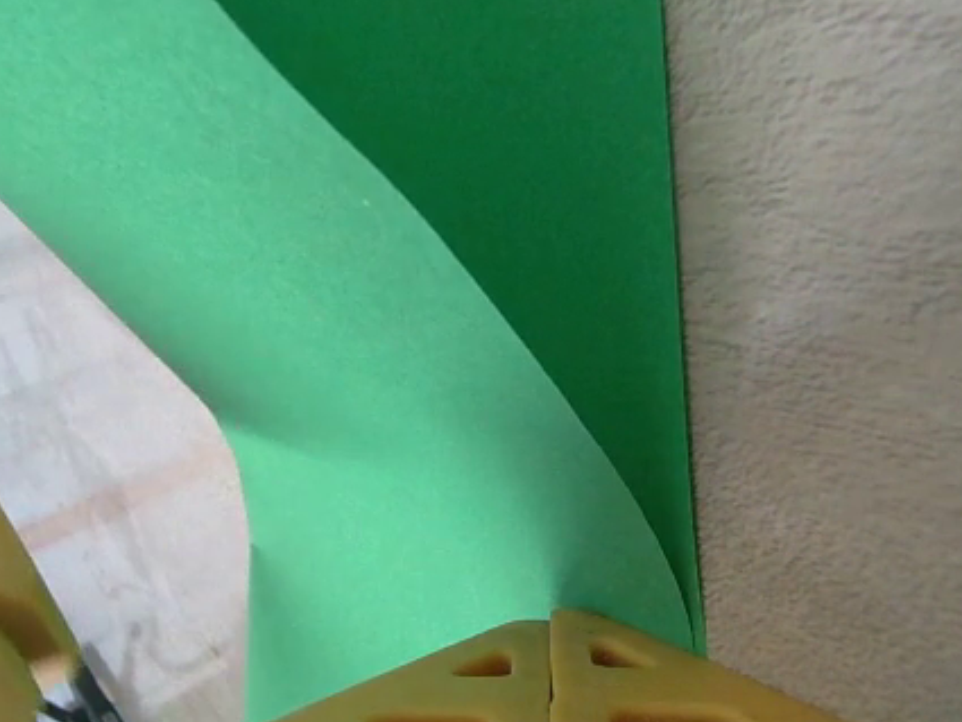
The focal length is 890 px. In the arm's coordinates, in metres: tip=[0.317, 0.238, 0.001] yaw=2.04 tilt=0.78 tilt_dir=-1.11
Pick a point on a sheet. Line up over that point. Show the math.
Sheet: pixel (517, 69)
Going straight down, the gripper lands at: (565, 653)
Error right in the image ≈ 0.001 m
Error up in the image ≈ 0.061 m
Image right, in the arm's axes = (cos(yaw), sin(yaw)) = (cos(2.04), sin(2.04)) = (-0.452, 0.892)
Image up, in the arm's axes = (-sin(yaw), cos(yaw)) = (-0.892, -0.452)
Move = error right × image right + error up × image up = 0.001 × (-0.452, 0.892) + 0.061 × (-0.892, -0.452) = (-0.055, -0.027) m
Target = tip + move = (0.317, 0.238) + (-0.055, -0.027) = (0.262, 0.211) m
Length of the move = √((-0.055)² + (-0.027)²) = 0.061 m
Lined up already (within 0.02 m)? 0.061 ≥ 0.02, so no
